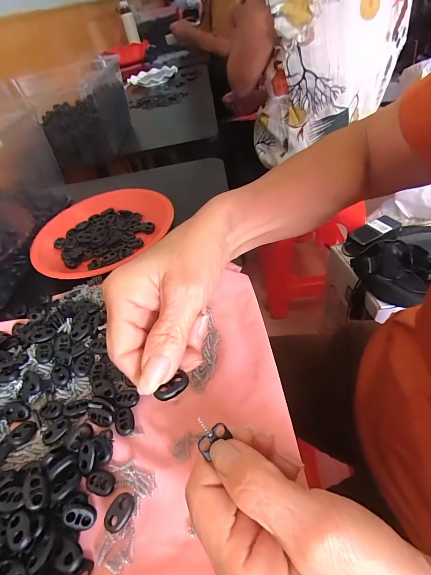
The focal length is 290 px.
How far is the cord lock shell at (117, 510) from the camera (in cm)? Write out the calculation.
Edges: (131, 494), (107, 531)
True span ≈ 2.9 cm
Span in the image = sqrt((131 - 107)^2 + (531 - 494)^2) = 44 px
Distance = focal length * true span / span in the image = 290 * 2.9 / 44 = 19.1 cm
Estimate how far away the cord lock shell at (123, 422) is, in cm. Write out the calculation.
Edges: (124, 408), (124, 436)
True span ≈ 2.3 cm
Span in the image = 436 - 408 = 28 px
Distance = focal length * true span / span in the image = 290 * 2.3 / 28 = 23.8 cm
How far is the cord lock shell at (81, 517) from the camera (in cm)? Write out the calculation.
Edges: (62, 517), (96, 517)
True span ≈ 2.3 cm
Span in the image = 96 - 62 = 34 px
Distance = focal length * true span / span in the image = 290 * 2.3 / 34 = 19.6 cm
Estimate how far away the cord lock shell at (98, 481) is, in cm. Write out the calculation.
Edges: (85, 483), (115, 483)
True span ≈ 2.1 cm
Span in the image = 115 - 85 = 30 px
Distance = focal length * true span / span in the image = 290 * 2.1 / 30 = 20.3 cm
